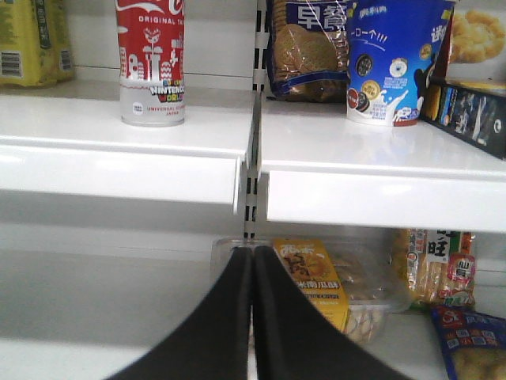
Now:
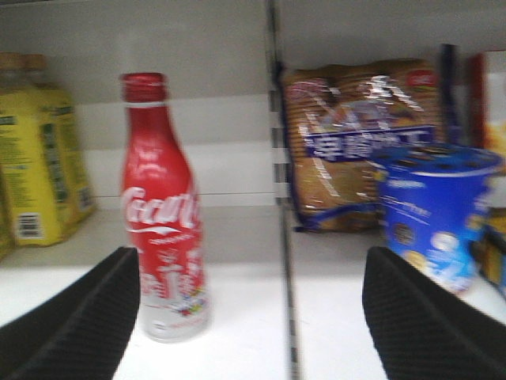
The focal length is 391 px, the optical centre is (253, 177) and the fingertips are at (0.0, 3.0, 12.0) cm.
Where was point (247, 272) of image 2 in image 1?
[219, 110]
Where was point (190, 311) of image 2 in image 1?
[167, 98]
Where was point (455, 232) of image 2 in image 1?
[407, 58]
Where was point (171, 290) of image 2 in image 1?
[152, 72]
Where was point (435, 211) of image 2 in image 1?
[392, 37]
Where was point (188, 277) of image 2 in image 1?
[169, 66]
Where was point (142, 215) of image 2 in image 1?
out of view
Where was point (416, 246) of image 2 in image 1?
[373, 75]
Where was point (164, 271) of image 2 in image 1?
[147, 51]
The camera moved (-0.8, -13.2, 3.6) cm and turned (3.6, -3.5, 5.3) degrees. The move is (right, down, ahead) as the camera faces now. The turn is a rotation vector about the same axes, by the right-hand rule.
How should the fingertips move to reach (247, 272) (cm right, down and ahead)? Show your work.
In image 1: (219, 110)
Lens distortion: small
Corrected for the turn = (219, 110) rotated by (-3.6, 3.5, -5.3) degrees = (238, 138)
Shift in y = 138 − 272 = -134 px
Pixels from centre = 138 − 177 = -39 px
Depth = (focal length × move down − pixels from centre × move ahead) ÷ shift = (391 × (-13.2) − (-39) × 3.6) ÷ (-134) = (-5161.2 − (-140.4)) ÷ (-134) = -5020.8 ÷ (-134) = 37.5 cm
Right of the camera = (x − centre x) × depth ÷ focal length = (247 − 253) × 37.5 ÷ 391 = -0.6 cm
Down from the camera = (y − centre y) × depth ÷ focal length = (272 − 177) × 37.5 ÷ 391 = 9.1 cm
Offset = (right, down, depth) − fingertips = (-0.6, 9.1, 37.5) − (0.0, 3.0, 12.0) = (-0.6, 6.1, 25.5) cm
If I closed now, would that point be between the fingertips? no
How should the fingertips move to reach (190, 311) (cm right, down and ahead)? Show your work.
In image 1: (167, 98)
Lens distortion: small
Corrected for the turn = (167, 98) rotated by (-3.6, 3.5, -5.3) degrees = (187, 131)
Shift in y = 131 − 311 = -180 px
Pixels from centre = 131 − 177 = -46 px
Depth = (focal length × move down − pixels from centre × move ahead) ÷ shift = (391 × (-13.2) − (-46) × 3.6) ÷ (-180) = (-5161.2 − (-165.6)) ÷ (-180) = -4995.6 ÷ (-180) = 27.8 cm
Right of the camera = (x − centre x) × depth ÷ focal length = (190 − 253) × 27.8 ÷ 391 = -4.5 cm
Down from the camera = (y − centre y) × depth ÷ focal length = (311 − 177) × 27.8 ÷ 391 = 9.5 cm
Offset = (right, down, depth) − fingertips = (-4.5, 9.5, 27.8) − (0.0, 3.0, 12.0) = (-4.5, 6.5, 15.8) cm
If I closed now, would that point be between the fingertips? no
